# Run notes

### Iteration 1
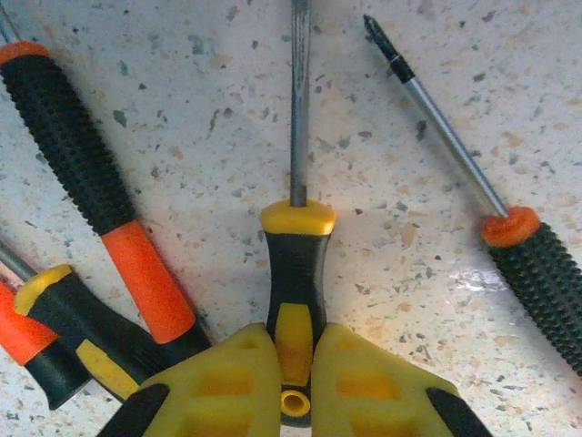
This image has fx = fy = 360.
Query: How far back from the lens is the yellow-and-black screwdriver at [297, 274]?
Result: 8.2 cm
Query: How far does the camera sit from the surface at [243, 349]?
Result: 7.6 cm

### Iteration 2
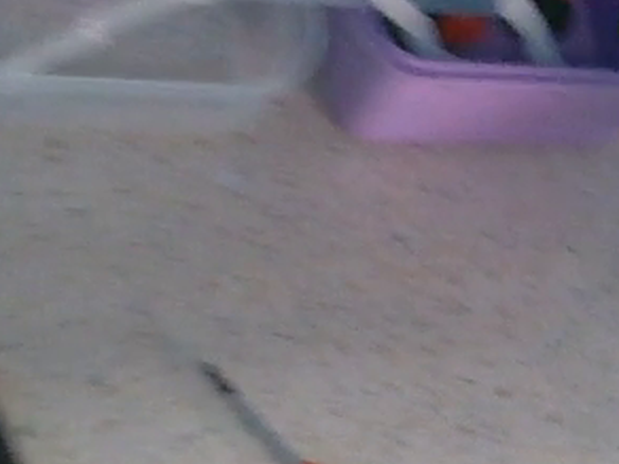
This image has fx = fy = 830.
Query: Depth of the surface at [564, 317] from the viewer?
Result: 34.2 cm
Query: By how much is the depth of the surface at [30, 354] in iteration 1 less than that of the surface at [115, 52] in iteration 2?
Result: 22.9 cm
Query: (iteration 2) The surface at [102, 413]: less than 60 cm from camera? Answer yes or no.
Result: yes

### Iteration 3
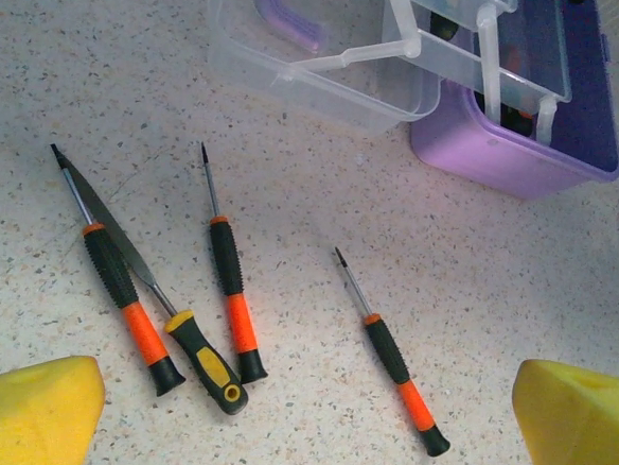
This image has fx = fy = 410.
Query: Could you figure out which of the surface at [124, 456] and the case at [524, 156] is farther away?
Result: the case at [524, 156]
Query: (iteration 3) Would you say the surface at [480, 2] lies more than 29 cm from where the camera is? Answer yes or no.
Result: no
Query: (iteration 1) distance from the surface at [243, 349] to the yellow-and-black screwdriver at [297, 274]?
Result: 2.0 cm
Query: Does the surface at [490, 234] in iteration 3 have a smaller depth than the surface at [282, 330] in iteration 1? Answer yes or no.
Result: no
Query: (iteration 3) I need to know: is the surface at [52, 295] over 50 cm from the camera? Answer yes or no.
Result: no
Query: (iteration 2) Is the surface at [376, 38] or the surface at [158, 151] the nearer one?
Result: the surface at [376, 38]
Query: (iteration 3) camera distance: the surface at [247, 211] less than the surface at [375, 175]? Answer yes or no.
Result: yes
